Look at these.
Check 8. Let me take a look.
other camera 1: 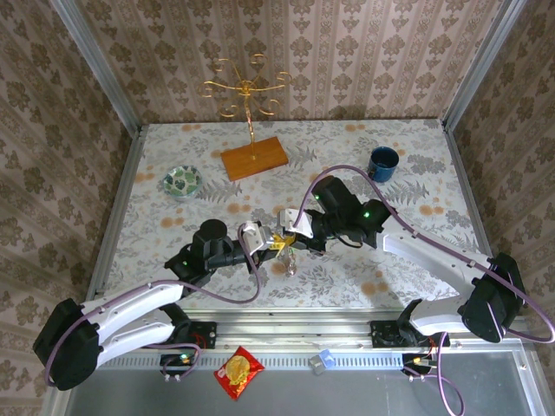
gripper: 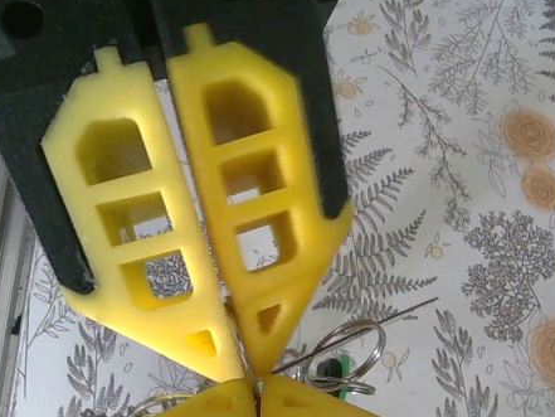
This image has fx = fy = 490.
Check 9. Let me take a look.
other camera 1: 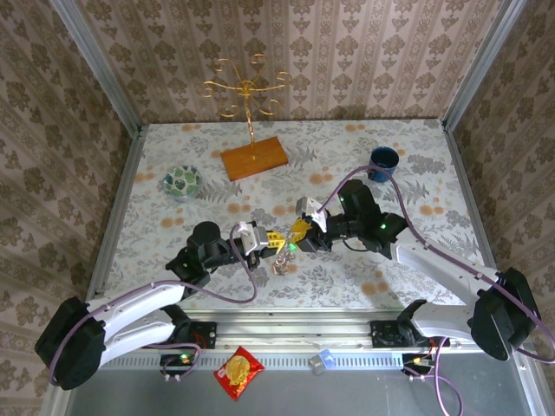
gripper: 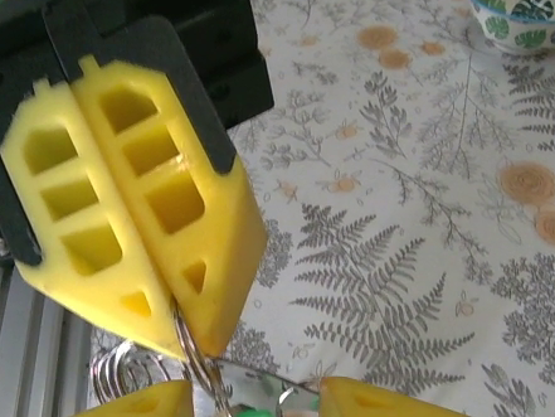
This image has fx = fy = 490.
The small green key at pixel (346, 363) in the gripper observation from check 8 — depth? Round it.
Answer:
about 27 cm
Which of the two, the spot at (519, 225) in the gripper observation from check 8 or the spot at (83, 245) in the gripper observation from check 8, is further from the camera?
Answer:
the spot at (519, 225) in the gripper observation from check 8
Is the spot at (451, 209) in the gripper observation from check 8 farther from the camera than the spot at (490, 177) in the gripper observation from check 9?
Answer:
no
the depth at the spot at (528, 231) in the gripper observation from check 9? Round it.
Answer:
about 34 cm
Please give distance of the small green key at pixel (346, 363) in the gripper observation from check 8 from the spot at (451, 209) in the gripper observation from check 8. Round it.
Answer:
about 12 cm
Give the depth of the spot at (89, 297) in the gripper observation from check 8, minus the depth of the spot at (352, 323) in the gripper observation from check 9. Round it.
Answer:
-23 cm
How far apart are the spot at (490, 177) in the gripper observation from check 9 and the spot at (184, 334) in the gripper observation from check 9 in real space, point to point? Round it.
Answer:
about 33 cm
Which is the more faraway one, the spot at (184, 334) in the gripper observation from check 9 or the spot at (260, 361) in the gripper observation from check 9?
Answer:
the spot at (260, 361) in the gripper observation from check 9
